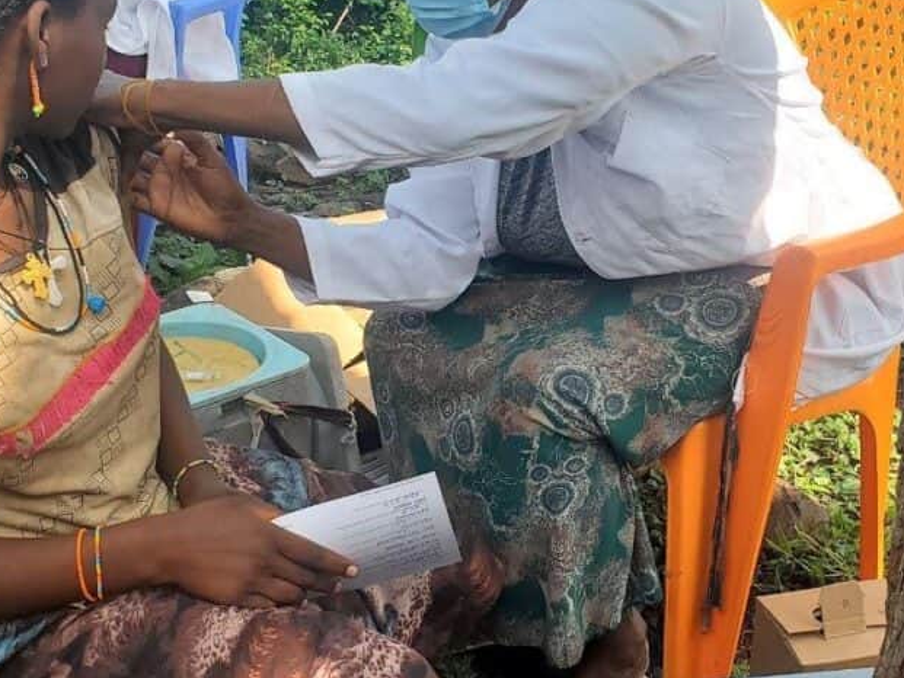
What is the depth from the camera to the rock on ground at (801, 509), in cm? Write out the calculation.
Edges: (781, 478), (781, 547)
Physical size parallel to the image plane ~ 15.9 cm
Apparent size = 547 - 478 = 69 px
Focal length ~ 1430 px
Distance = focal length * physical size / apparent size = 1430 * 15.9 / 69 = 329.5 cm
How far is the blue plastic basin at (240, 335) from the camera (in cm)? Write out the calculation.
Edges: (190, 403), (308, 356)
Physical size parallel to the image plane ~ 28.3 cm
Apparent size = sqrt((308 - 190)**2 + (403 - 356)**2) = 127 px
Distance = focal length * physical size / apparent size = 1430 * 28.3 / 127 = 318.7 cm
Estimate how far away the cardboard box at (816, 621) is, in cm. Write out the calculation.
Edges: (750, 634), (886, 622)
Physical size parallel to the image plane ~ 23.9 cm
Apparent size = sqrt((886 - 750)**2 + (634 - 622)**2) = 137 px
Distance = focal length * physical size / apparent size = 1430 * 23.9 / 137 = 249.5 cm
